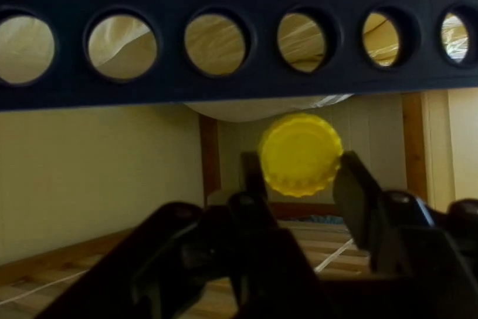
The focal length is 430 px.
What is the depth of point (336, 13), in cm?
16.3
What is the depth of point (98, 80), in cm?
14.9
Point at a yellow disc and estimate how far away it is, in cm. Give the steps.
Pixel: (300, 151)
Edges: (293, 114), (310, 195)
Size in the image = √((310 − 293)² + (195 − 114)²) = 83 px
Actual size ≈ 3.1 cm
Distance from the camera = focal length × actual size ÷ size in the image = 430 × 3.1 ÷ 83 = 16.1 cm
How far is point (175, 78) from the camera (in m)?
0.153
